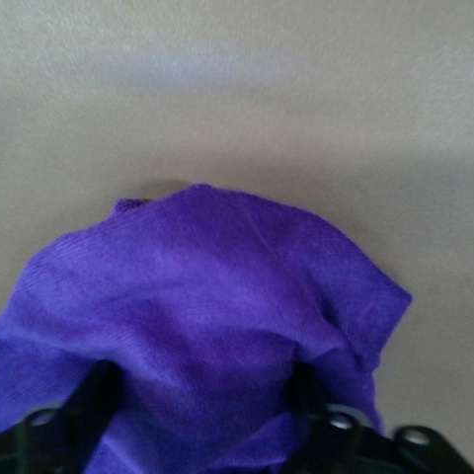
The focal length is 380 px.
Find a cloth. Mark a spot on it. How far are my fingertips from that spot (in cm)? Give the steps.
Where the fingertips would meet: pixel (205, 377), depth: about 16.4 cm
Cloth: pixel (206, 288), depth: about 11.7 cm
Ahead = object depth - fingertip depth = 11.7 - 16.4 = -4.7 cm
Right of the fingertips: about 0.4 cm
Down from the fingertips: about -4.4 cm
Straight-line distance = sqrt(ahead^2 + right^2 + down^2) = sqrt((-4.7)^2 + 0.4^2 + (-4.4)^2) = 6.5 cm
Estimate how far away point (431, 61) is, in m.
0.124
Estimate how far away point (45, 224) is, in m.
0.144
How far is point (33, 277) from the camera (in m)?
0.129
